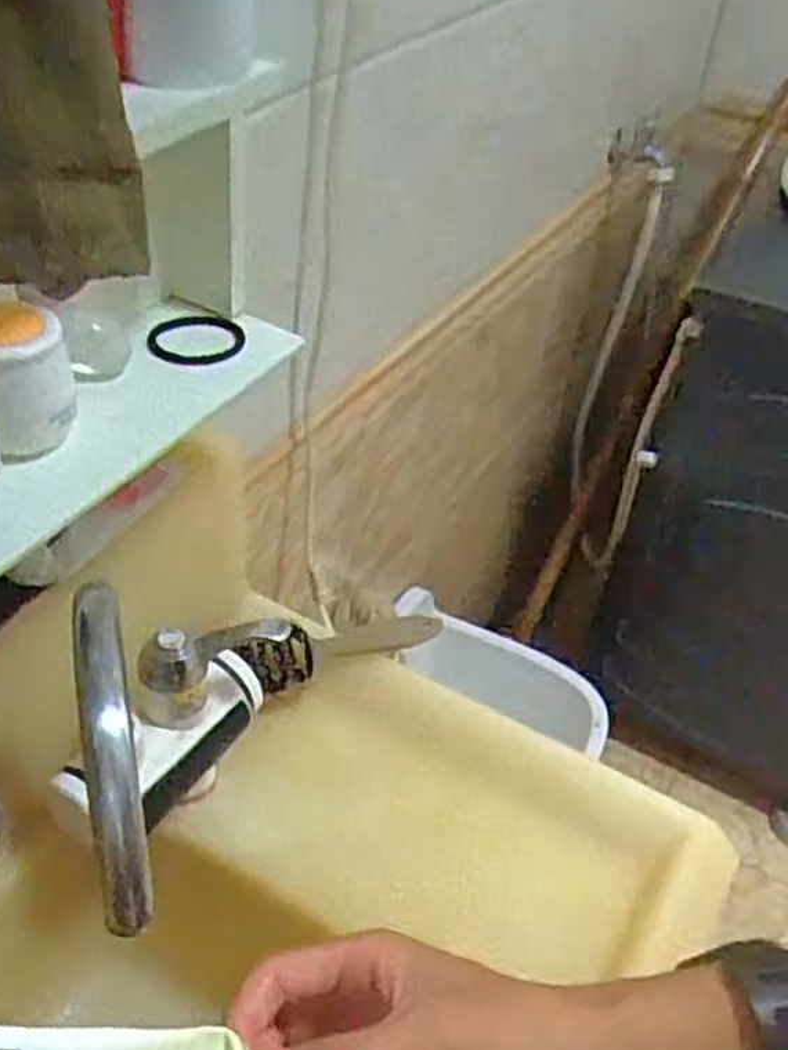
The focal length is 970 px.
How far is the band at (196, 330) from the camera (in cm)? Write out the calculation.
Edge pixels: (145, 341), (246, 341)
Physical size ≈ 6.5 cm
Size in the image = 246 − 145 = 101 px
Distance from the camera = focal length × physical size / size in the image = 970 × 6.5 / 101 = 62.4 cm
